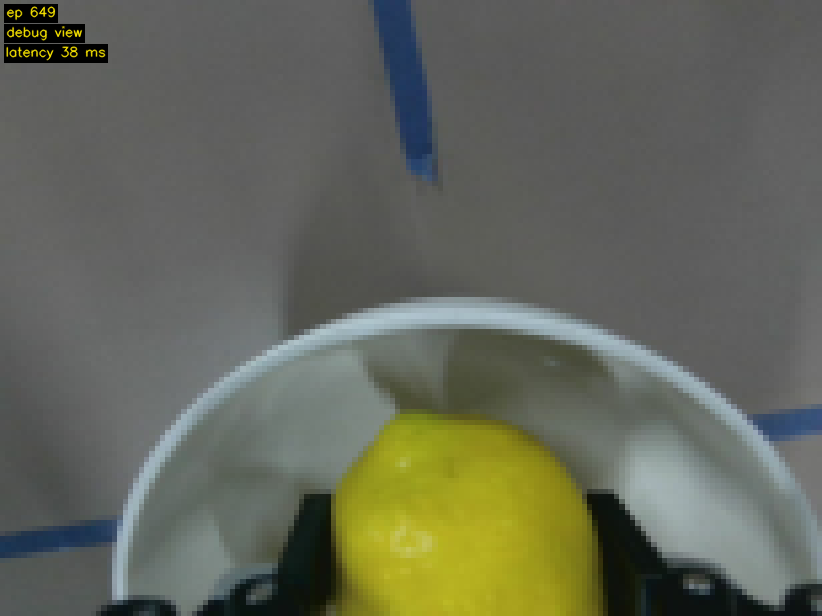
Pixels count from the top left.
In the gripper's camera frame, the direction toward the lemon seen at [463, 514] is up.
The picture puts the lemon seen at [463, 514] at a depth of 13.2 cm.
